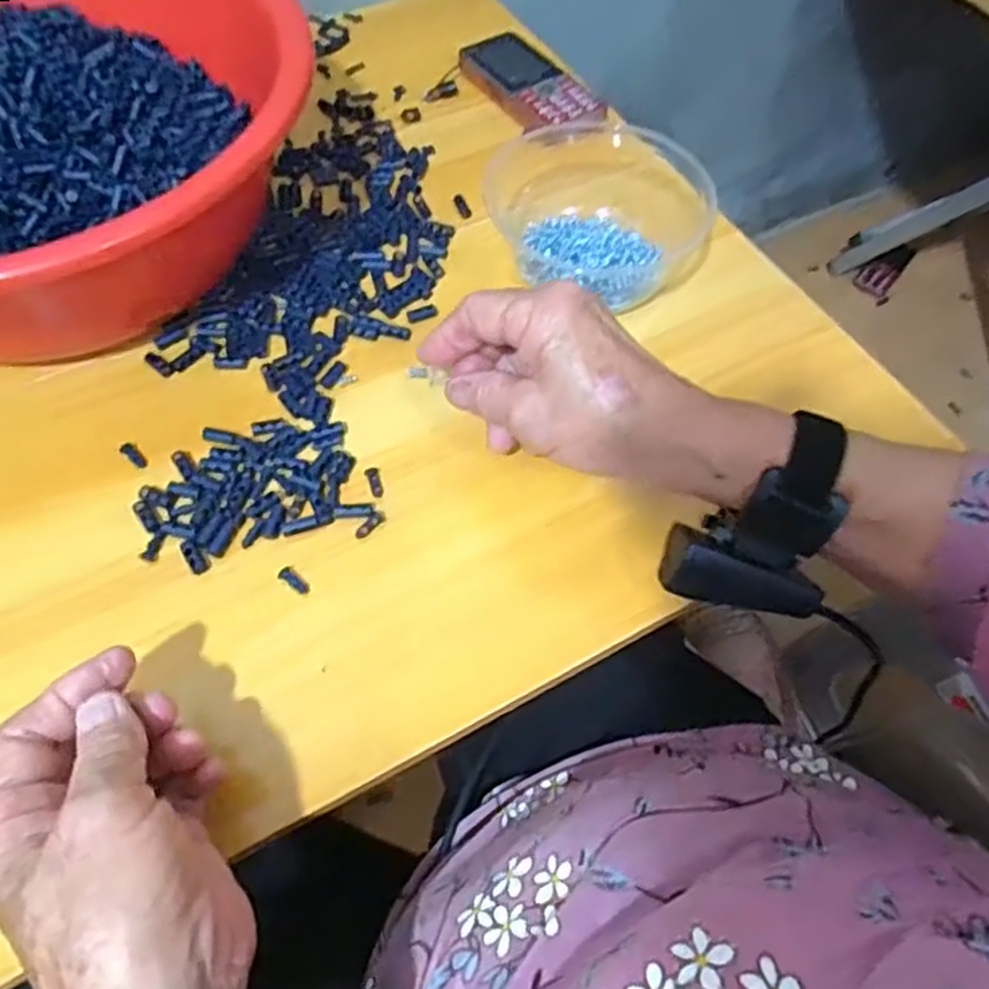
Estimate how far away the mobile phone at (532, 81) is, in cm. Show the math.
Opposite edges: (460, 51), (606, 117)
True size parallel to the image plane ~ 12.6 cm
Size in pixels = sqrt((606 - 460)**2 + (117 - 51)**2) = 160 px
Focal length ~ 750 px
Depth = focal length * true size / size in pixels = 750 * 12.6 / 160 = 59.1 cm
